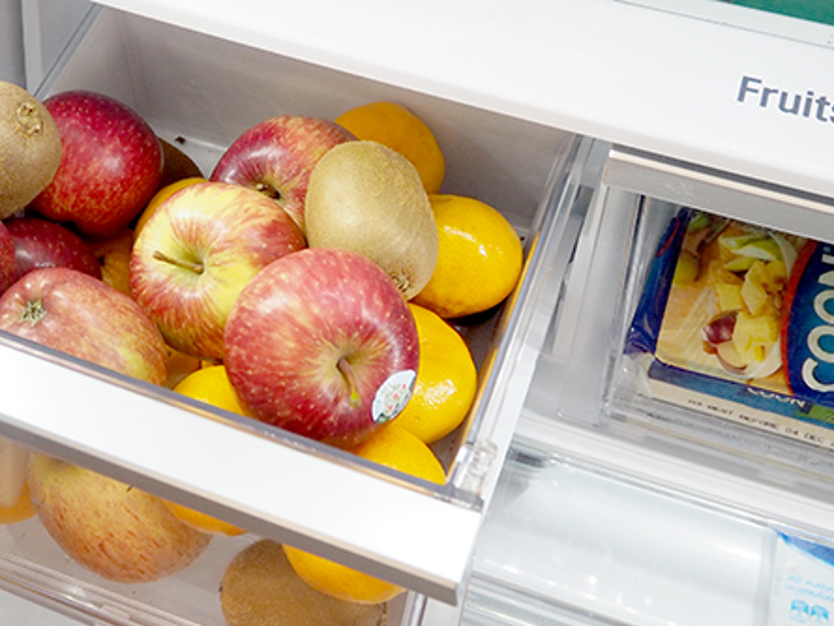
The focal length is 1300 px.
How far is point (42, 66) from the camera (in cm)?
67.1
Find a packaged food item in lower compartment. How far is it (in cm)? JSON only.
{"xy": [825, 343], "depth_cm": 56.0}
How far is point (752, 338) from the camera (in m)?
0.570
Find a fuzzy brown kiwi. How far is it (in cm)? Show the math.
Pixel: (373, 210)
Edges: (323, 156), (430, 278)
Apparent size = sqrt((430 - 323)^2 + (278 - 156)^2) = 162 px
Physical size: about 6.7 cm
Depth = focal length * physical size / apparent size = 1300 * 6.7 / 162 = 53.8 cm
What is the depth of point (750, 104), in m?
0.460
